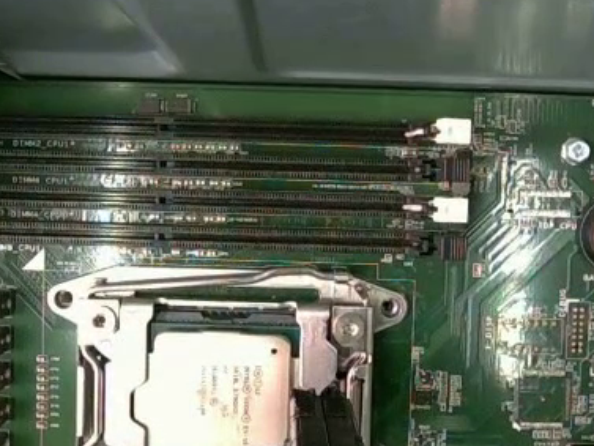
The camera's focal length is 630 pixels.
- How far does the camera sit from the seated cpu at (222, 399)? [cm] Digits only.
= 17.4
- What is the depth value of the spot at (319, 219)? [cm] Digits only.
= 17.8
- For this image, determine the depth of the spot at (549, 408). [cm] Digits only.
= 18.4
